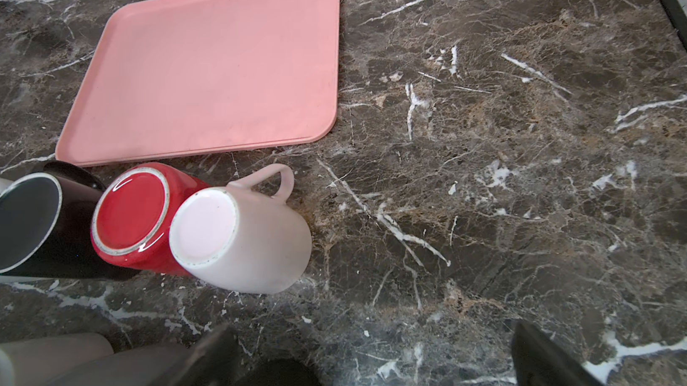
(1) Hit the red mug @ (143,198) sideways toward the nearest side edge of the frame. Which way is that, left or right?
Solution: left
(2) Seen through the back of a slide of this image, which side holds the red mug @ (143,198), left or right?
Solution: right
